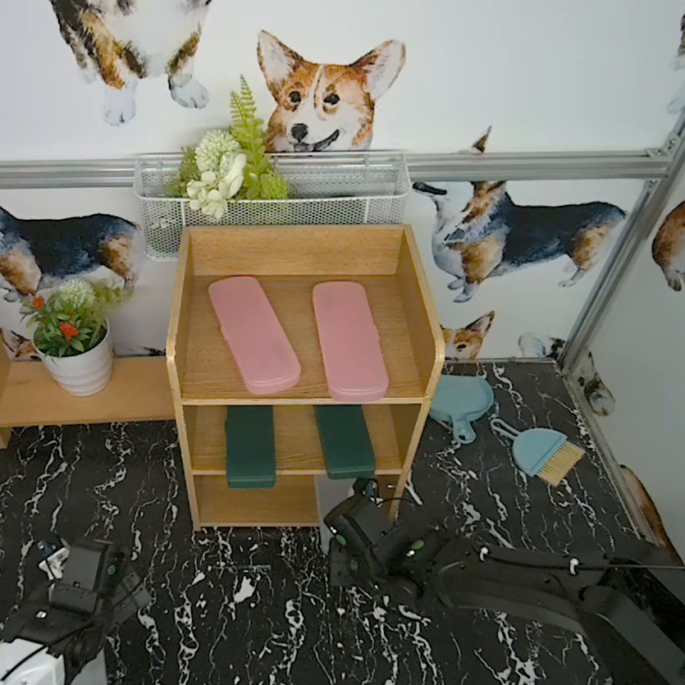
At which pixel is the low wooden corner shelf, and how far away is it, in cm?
(14, 393), 111.7 cm
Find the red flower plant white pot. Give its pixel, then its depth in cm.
(72, 333), 99.2 cm
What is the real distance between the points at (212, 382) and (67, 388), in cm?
42.7
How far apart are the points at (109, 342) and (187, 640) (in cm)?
50.4
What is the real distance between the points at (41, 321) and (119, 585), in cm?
45.9
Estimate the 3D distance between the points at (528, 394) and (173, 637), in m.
0.812
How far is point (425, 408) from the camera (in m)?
0.773
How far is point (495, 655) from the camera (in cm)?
87.6
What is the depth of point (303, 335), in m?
0.827
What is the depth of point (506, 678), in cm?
85.4
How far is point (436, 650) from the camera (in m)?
0.879
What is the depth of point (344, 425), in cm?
90.1
